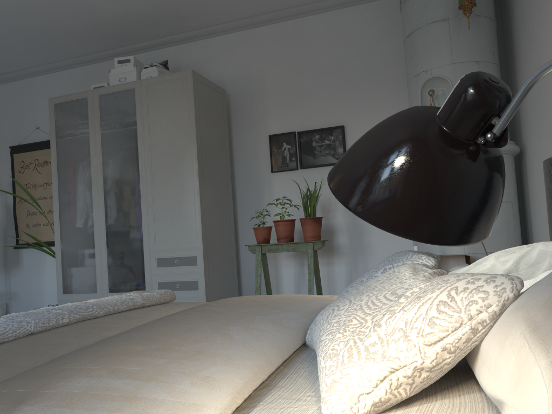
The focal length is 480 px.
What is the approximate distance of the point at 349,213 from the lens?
160 inches

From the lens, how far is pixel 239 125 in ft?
14.5

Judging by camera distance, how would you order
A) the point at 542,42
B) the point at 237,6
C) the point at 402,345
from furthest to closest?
the point at 237,6 → the point at 542,42 → the point at 402,345

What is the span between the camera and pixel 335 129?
161 inches

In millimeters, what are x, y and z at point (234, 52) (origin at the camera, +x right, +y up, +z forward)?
(-384, 1519, 4447)

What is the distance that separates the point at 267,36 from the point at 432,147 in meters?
4.28

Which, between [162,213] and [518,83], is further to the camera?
[162,213]

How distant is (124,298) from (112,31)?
3.26m

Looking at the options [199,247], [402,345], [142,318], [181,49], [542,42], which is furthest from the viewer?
[181,49]

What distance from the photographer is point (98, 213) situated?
4005mm

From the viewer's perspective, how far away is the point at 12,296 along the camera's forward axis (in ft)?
17.3

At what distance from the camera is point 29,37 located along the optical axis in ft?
14.5

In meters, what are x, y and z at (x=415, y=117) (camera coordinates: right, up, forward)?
(0.11, 0.08, 0.39)

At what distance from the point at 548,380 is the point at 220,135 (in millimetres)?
3805

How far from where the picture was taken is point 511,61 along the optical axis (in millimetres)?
3418

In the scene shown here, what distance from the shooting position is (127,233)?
261 inches

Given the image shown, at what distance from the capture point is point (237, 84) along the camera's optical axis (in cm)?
443

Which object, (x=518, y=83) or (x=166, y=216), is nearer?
(x=518, y=83)

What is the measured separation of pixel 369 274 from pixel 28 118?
5.02m

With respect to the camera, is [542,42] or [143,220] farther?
[143,220]

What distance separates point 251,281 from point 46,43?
300cm

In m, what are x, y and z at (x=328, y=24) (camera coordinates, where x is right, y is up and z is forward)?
(0.46, 1.66, 4.16)

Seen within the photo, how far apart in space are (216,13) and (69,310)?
3279 millimetres
